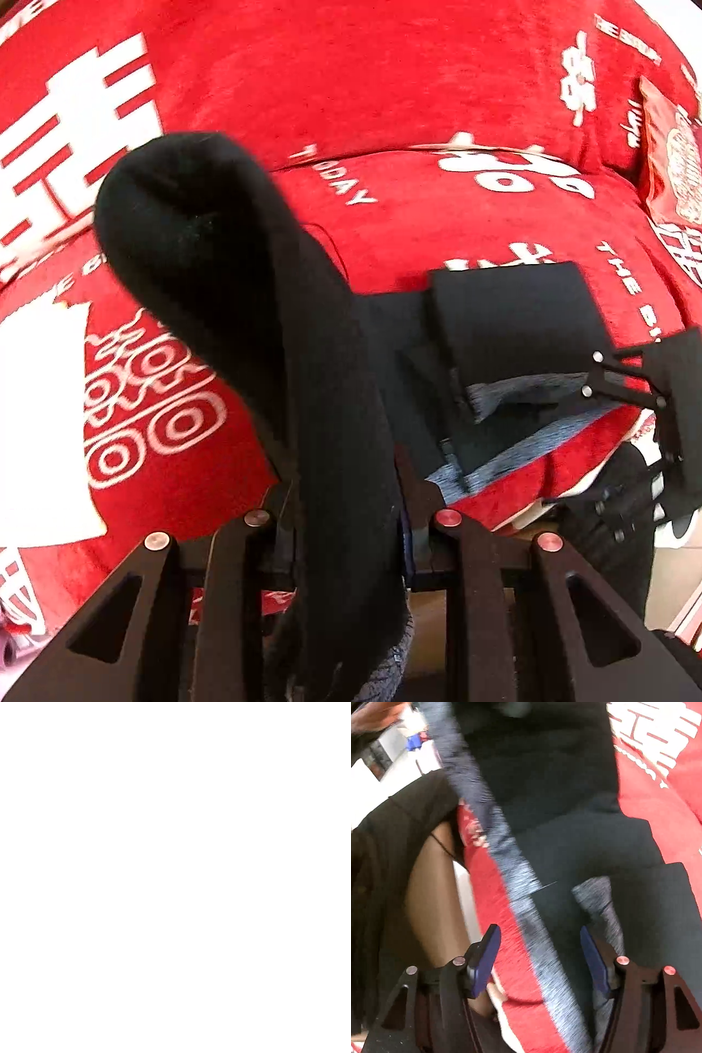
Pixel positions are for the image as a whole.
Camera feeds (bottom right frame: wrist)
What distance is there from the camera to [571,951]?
0.522 ft

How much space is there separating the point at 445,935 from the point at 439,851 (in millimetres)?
180

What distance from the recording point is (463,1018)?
4.2cm

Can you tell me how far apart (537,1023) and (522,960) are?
0.288ft

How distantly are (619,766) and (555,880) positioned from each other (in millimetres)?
376

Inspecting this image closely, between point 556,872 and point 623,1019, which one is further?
point 556,872

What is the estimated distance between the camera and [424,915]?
0.261 meters

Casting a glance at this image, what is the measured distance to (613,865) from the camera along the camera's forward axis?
181 mm

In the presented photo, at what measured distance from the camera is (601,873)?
0.594 feet

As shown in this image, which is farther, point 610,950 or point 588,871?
point 588,871

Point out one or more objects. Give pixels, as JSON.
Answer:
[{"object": "grey marled waistband", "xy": [522, 875]}]

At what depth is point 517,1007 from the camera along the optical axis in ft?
0.545

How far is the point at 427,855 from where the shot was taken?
1.036 ft

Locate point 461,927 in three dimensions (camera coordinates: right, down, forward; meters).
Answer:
(-0.119, 0.088, 0.282)

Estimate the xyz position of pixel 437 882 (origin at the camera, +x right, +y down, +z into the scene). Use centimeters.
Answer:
(-17.3, 0.8, 30.1)

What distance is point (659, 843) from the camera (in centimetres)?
21.6

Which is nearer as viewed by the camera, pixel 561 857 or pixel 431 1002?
pixel 431 1002

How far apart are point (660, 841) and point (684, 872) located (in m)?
0.102
